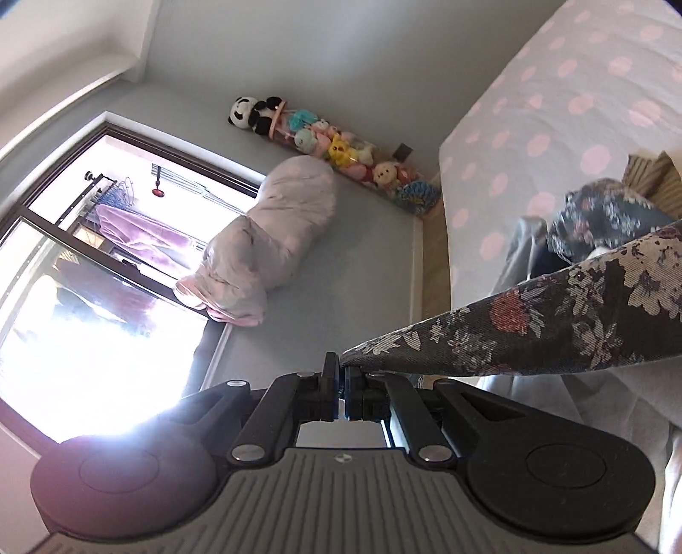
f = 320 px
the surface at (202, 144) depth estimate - 1.52 meters
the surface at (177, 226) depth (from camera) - 2.04 meters
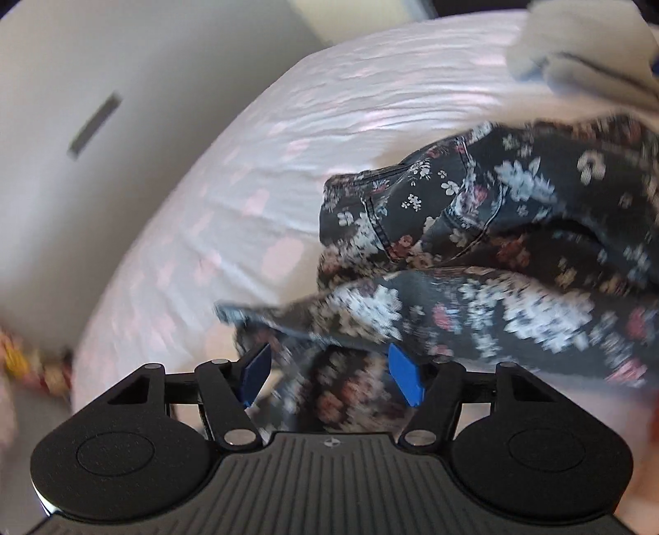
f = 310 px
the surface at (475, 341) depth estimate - 0.18 meters
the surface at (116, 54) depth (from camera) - 1.07 meters
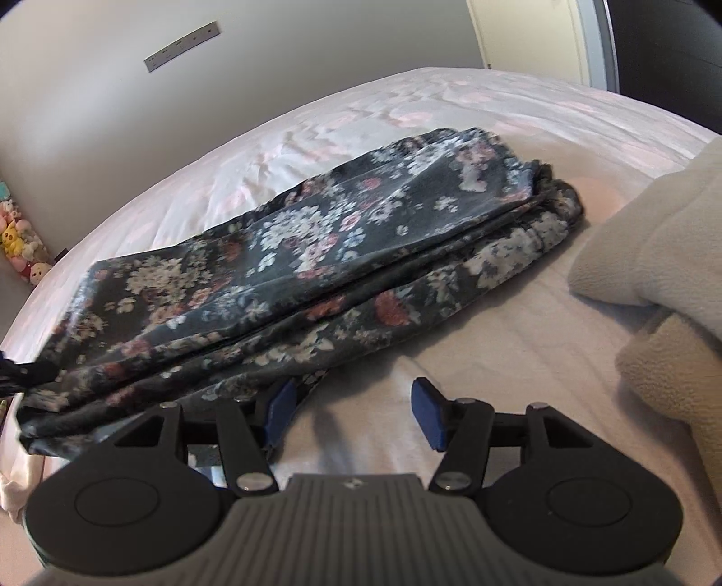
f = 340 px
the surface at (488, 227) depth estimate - 0.17 meters
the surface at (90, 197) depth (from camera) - 1.36 meters
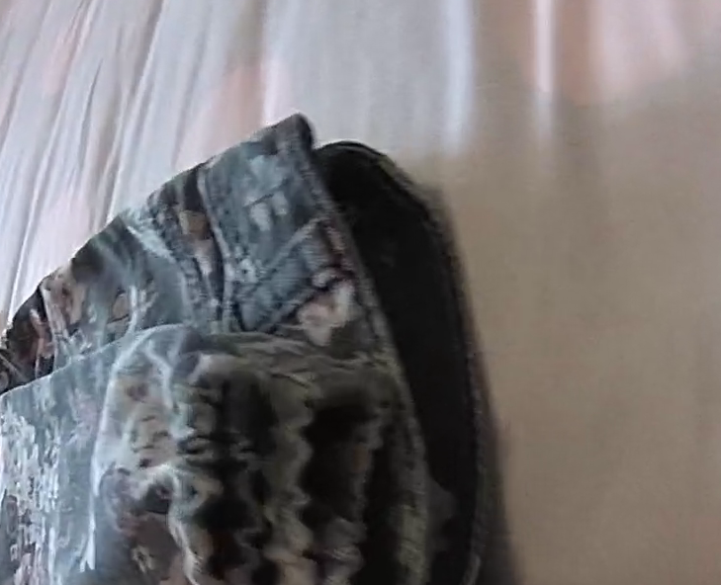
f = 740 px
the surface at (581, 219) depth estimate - 0.13 meters
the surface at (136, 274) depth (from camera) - 0.19 meters
